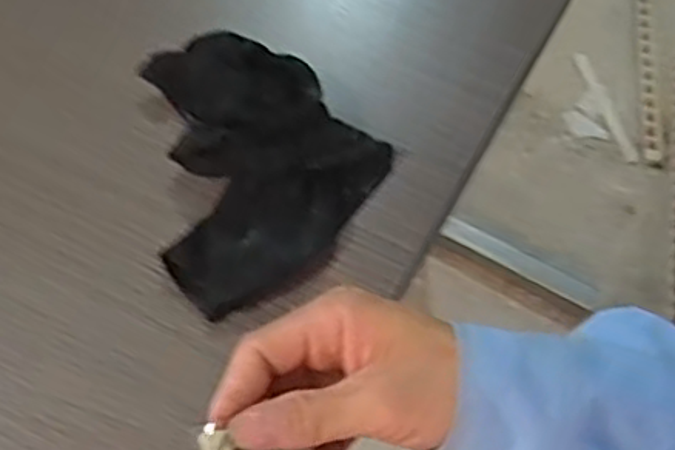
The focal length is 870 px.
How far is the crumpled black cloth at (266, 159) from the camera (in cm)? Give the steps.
Edges: (219, 30), (219, 323)
True size ≈ 19.4 cm
Apparent size = 323 - 30 = 293 px
Depth = focal length * true size / apparent size = 870 * 19.4 / 293 = 57.6 cm
